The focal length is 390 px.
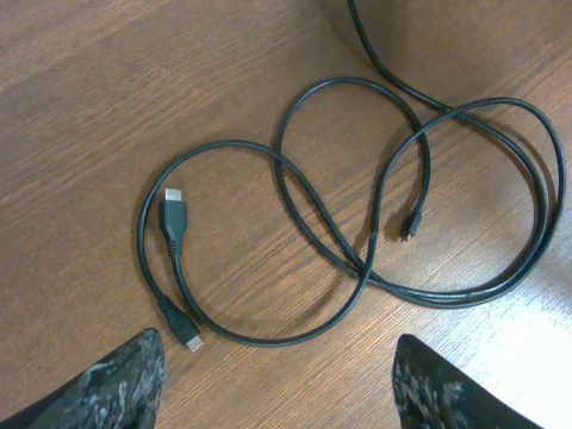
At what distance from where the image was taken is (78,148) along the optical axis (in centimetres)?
31.5

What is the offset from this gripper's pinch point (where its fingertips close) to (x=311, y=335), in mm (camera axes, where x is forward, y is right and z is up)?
(194, 20, -57)

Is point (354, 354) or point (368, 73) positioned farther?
point (368, 73)

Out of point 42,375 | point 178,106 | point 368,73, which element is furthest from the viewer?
point 368,73

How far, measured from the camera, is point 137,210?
0.308 m

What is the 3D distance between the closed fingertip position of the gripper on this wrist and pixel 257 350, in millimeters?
209

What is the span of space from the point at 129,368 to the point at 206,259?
23.4 cm

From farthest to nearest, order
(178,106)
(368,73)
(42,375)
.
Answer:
(368,73), (178,106), (42,375)

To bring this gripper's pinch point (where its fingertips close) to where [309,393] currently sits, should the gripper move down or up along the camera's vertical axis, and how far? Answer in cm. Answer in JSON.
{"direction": "down", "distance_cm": 10.0}

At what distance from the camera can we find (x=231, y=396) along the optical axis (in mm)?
281

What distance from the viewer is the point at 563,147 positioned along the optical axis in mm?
365

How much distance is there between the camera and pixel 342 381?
0.292 meters

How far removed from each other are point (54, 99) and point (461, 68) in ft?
1.221

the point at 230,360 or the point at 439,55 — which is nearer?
the point at 230,360

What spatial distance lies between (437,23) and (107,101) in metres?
0.323

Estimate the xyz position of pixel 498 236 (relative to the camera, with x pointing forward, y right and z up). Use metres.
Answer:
(0.335, 0.185, -0.019)

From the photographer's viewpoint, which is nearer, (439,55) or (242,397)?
(242,397)

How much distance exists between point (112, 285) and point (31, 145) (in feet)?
0.440

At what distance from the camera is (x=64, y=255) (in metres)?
0.293

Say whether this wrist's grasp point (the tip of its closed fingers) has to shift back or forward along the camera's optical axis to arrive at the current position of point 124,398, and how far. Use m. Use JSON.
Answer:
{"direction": "back", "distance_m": 0.025}

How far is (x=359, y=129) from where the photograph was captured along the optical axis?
34.6 centimetres

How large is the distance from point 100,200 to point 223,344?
149 mm

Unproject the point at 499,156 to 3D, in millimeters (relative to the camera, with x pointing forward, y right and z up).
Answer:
(354, 197, 53)

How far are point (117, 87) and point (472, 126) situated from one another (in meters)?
0.321

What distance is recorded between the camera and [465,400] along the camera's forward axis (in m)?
0.064

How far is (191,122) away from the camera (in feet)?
1.086

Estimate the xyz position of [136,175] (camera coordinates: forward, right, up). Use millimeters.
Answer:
(314, -122, 32)
